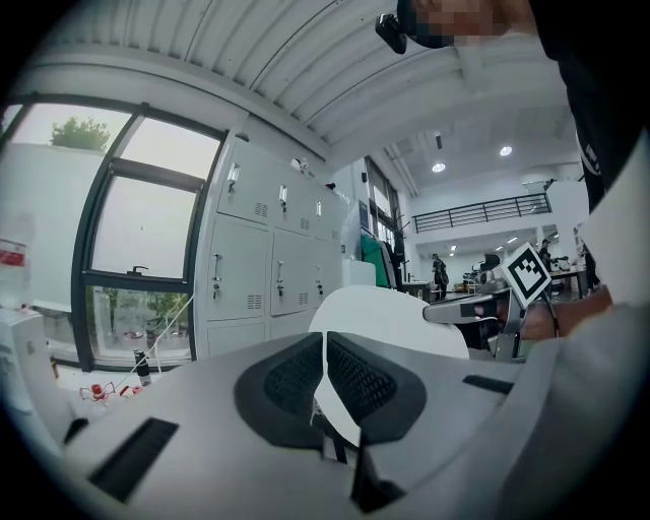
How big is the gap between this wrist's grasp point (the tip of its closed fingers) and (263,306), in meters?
0.70

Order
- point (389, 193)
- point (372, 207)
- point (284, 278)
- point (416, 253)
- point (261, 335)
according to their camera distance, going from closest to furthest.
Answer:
point (261, 335) → point (284, 278) → point (372, 207) → point (389, 193) → point (416, 253)

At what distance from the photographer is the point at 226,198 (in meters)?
0.62

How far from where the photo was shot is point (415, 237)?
602.3cm

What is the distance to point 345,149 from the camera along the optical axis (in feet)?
6.12

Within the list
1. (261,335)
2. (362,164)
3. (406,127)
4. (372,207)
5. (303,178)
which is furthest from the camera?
(372,207)

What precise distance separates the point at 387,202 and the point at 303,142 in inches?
162.21

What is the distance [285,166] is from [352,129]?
1.53 metres

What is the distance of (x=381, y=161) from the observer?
181.24 inches

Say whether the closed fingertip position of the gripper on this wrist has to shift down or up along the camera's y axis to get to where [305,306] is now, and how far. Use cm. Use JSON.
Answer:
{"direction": "down", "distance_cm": 24.4}

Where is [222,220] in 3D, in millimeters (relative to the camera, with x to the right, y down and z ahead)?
(-452, -163, 606)

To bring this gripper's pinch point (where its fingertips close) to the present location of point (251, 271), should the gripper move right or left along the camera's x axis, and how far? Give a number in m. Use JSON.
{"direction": "left", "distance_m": 0.353}

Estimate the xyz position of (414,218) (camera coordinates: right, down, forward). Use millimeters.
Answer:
(3993, -1701, 6111)

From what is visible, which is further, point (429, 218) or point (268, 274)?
point (429, 218)

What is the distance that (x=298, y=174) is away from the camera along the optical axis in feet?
3.19

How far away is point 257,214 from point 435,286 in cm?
533.7

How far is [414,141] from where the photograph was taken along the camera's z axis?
4.02 meters

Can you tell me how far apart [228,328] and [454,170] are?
8063mm

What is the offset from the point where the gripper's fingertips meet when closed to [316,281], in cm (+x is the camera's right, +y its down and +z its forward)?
(-6.0, 10.8, 88.8)

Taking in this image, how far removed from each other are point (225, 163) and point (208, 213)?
0.931ft

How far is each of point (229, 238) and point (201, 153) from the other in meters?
1.32

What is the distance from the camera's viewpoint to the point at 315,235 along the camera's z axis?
103.9 centimetres

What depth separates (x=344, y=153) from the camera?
1878 millimetres

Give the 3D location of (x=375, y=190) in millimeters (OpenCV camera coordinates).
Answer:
(1507, -1984, 4215)

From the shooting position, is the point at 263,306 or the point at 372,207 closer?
the point at 263,306

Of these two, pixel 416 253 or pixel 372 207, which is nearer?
pixel 372 207

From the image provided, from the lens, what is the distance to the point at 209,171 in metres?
1.14
